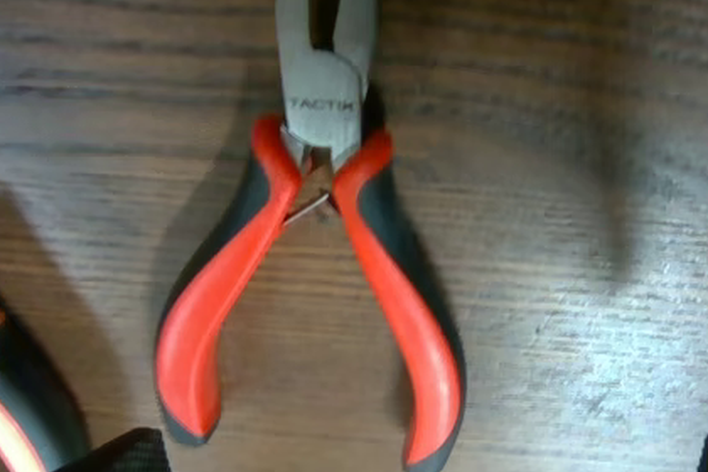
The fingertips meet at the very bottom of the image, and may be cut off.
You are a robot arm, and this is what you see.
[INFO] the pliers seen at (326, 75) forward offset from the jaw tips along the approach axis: 2 cm
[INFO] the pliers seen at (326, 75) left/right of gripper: Left
